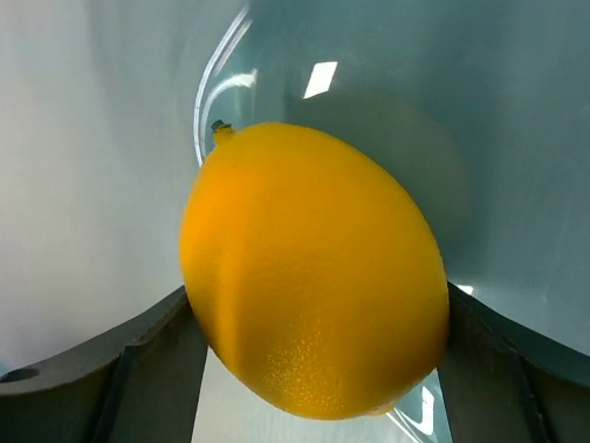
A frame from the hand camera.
**Which has more distance from the camera: point (53, 87) or the lemon seen at (315, 271)?**
point (53, 87)

**Can you see whether point (532, 414) or point (384, 47) is farther from the camera?**
point (384, 47)

**Can you tell if point (124, 12) is closer to the camera than point (397, 279)?**
Nope.

**Point (114, 334) and point (479, 129): which of them is farther from the lens?**
point (479, 129)

**Now find how far point (124, 12) is from the lemon seen at (315, 271). I need it in inches. Round it.**
5

